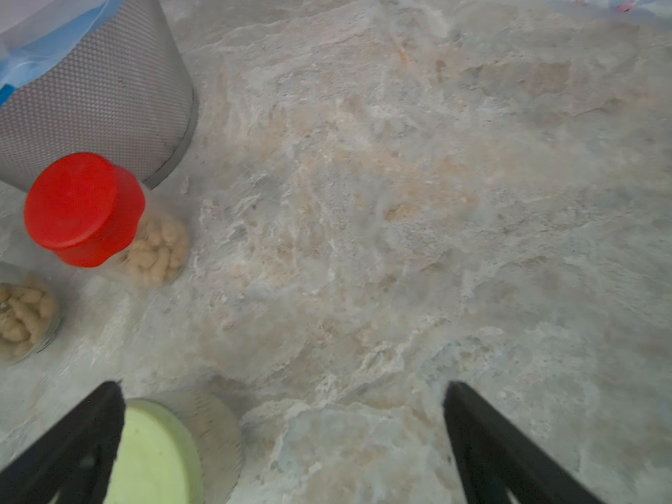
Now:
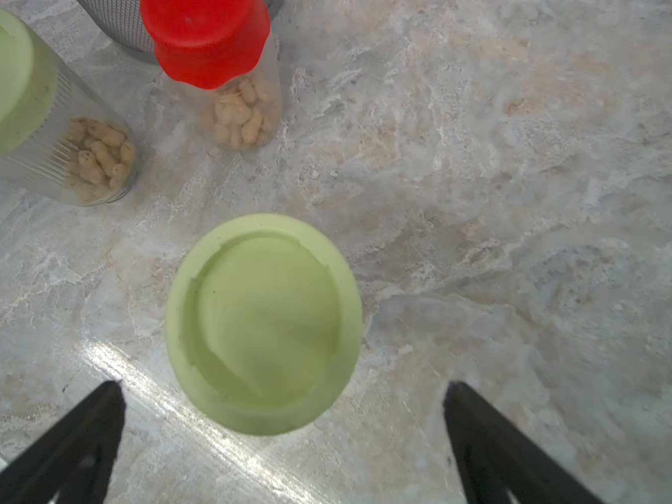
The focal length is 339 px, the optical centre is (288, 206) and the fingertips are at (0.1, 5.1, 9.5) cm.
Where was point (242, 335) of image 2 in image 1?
out of view
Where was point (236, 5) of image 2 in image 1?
[100, 205]
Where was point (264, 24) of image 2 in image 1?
[132, 208]
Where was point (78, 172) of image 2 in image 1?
[1, 332]
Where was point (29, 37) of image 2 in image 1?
out of view
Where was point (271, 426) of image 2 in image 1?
out of view
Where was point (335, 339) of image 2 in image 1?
out of view
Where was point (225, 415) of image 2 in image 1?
out of view
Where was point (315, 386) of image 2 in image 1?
out of view
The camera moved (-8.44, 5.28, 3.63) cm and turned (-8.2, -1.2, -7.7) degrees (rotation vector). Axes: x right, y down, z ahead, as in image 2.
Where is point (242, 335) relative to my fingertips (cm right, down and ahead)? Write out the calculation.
In image 1: out of view, so can't triangulate
Depth by eye ≈ 13.9 cm
Right of the camera ≈ -1.9 cm
Down from the camera ≈ 4.9 cm
Offset = (right, down, depth) − fingertips = (-1.9, 4.9, 13.9) − (0.1, 5.1, 9.5) = (-2.0, -0.2, 4.4) cm
Between the fingers? no
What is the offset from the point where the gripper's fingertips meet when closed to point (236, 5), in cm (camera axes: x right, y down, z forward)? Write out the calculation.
In image 1: (100, 205)
Lens distortion: small, but non-square pixels can throw off triangulation
Depth by eye ≈ 18.3 cm
Right of the camera ≈ -2.8 cm
Down from the camera ≈ -10.1 cm
Offset = (right, down, depth) − fingertips = (-2.8, -10.1, 18.3) − (0.1, 5.1, 9.5) = (-2.9, -15.2, 8.8) cm
Between the fingers? no
